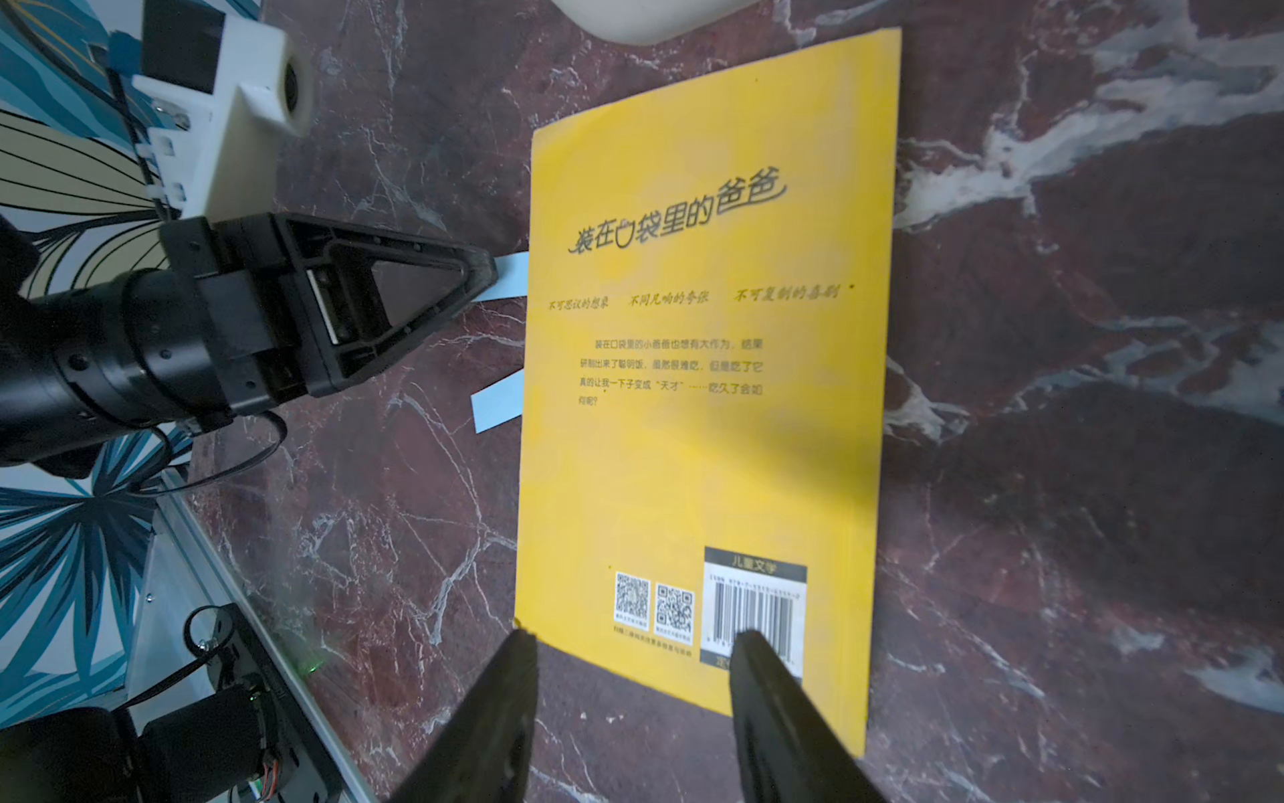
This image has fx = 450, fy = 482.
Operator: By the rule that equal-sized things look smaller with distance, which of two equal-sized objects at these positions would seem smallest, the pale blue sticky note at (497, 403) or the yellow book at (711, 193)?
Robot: The pale blue sticky note.
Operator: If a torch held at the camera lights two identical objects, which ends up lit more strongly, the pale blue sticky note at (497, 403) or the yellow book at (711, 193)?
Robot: The yellow book.
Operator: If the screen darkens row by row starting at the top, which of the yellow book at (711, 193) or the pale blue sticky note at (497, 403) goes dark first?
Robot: The yellow book.
